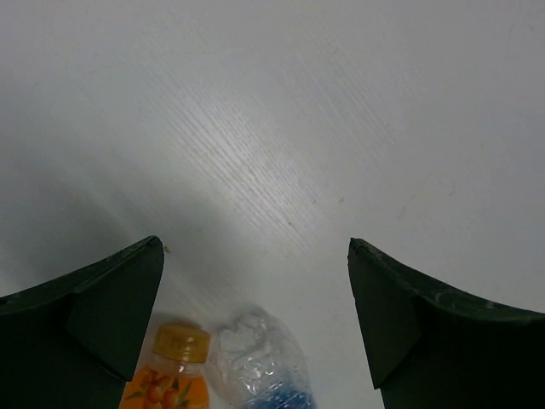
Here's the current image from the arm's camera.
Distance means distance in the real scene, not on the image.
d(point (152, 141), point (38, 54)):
0.091m
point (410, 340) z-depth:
0.083m
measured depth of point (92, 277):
0.095m
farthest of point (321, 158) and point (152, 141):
Point (321, 158)
